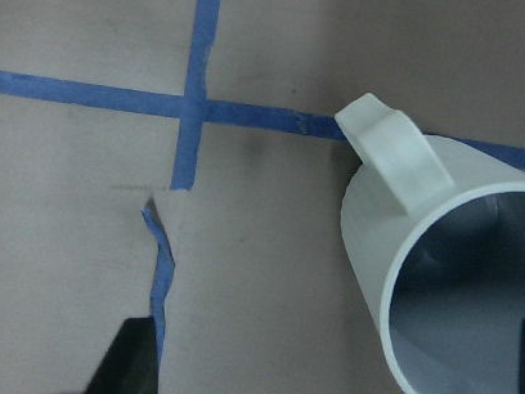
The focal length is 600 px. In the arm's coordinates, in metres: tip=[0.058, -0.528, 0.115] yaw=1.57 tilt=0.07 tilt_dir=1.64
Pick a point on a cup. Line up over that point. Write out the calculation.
Cup: pixel (466, 247)
Where the gripper would land: (298, 217)
Error right in the picture: about 0.077 m
Error up in the picture: about -0.016 m
Picture right, in the arm's axes = (cos(yaw), sin(yaw)) = (cos(1.57), sin(1.57)) = (0.001, 1.000)
Picture up, in the arm's axes = (-sin(yaw), cos(yaw)) = (-1.000, 0.001)
Move = error right * picture right + error up * picture up = 0.077 * (0.001, 1.000) + (-0.016) * (-1.000, 0.001) = (0.016, 0.077) m
Goal = tip + move = (0.058, -0.528) + (0.016, 0.077) = (0.074, -0.451) m
Distance to move = sqrt(0.016^2 + 0.077^2) = 0.079 m
Already lined up (within 0.02 m)? 0.079 >= 0.02, so no
